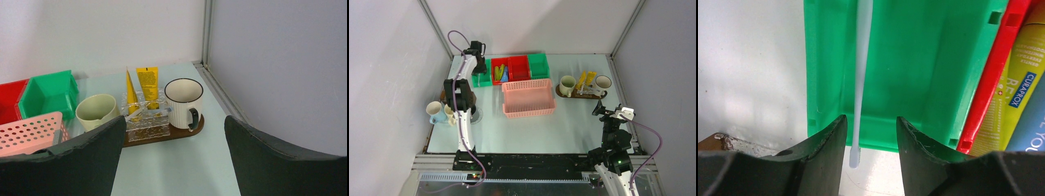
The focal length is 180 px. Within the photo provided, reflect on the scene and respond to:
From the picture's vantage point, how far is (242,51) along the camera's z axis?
518mm

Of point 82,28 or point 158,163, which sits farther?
point 82,28

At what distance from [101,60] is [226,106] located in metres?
0.506

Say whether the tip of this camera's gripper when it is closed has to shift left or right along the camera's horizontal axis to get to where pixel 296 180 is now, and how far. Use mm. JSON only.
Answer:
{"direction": "right", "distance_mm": 44}

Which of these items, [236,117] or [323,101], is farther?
[236,117]

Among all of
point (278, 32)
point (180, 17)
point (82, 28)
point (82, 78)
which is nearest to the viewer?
point (278, 32)

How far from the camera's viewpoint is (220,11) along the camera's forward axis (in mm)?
599

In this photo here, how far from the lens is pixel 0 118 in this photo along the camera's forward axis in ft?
1.739

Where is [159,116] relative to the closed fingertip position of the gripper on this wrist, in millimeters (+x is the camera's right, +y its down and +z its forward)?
(-32, 20, 222)

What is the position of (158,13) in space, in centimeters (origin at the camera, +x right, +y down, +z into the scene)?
(-5.8, -31.2, 63.8)

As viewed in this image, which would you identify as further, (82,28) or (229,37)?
(82,28)

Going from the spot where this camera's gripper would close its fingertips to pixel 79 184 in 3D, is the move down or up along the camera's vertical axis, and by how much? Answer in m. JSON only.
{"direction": "down", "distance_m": 0.021}

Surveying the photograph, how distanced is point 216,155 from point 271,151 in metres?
0.346

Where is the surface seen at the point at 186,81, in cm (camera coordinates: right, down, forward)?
(3.0, -4.3, 43.6)

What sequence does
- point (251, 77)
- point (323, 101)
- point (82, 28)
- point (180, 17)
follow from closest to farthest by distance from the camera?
point (323, 101) < point (251, 77) < point (82, 28) < point (180, 17)

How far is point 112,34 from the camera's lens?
2.106 ft

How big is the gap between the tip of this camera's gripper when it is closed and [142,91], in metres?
0.274

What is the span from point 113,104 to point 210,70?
46.2 cm

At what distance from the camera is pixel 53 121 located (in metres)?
0.431

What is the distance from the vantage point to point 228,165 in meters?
0.382

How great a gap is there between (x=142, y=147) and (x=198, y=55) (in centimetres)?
51.2

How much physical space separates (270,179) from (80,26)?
699 millimetres

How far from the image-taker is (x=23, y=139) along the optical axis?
0.430 metres

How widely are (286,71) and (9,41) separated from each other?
32.23 inches

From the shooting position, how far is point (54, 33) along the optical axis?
1.944ft

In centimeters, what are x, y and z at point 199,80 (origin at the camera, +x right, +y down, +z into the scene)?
(9.1, -6.8, 64.3)

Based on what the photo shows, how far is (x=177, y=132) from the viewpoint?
43.6 cm
